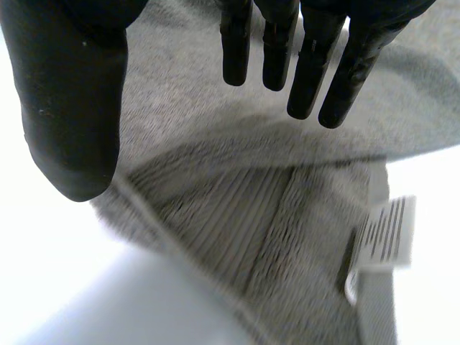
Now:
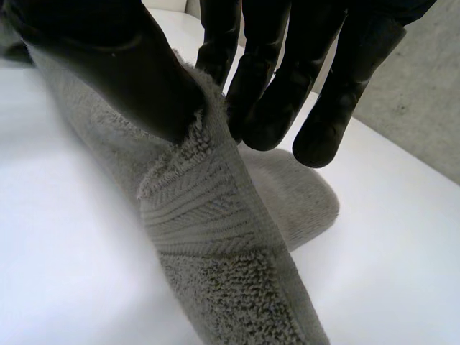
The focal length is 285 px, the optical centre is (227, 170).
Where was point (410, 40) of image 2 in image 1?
out of view
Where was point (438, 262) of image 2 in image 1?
out of view
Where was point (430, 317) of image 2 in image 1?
out of view
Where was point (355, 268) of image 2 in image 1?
out of view
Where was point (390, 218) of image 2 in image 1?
out of view
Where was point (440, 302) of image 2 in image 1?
out of view
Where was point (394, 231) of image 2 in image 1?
out of view
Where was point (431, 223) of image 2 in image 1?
out of view
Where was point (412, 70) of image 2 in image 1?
out of view
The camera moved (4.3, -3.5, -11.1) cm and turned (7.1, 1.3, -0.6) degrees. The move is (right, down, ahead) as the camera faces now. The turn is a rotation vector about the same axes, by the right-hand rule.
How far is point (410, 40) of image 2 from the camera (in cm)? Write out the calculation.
Match in image 1: out of view, so can't triangulate
Depth ≈ 59.9 cm
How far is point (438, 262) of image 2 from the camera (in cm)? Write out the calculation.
Match in image 1: out of view, so can't triangulate
Depth ≈ 38.0 cm
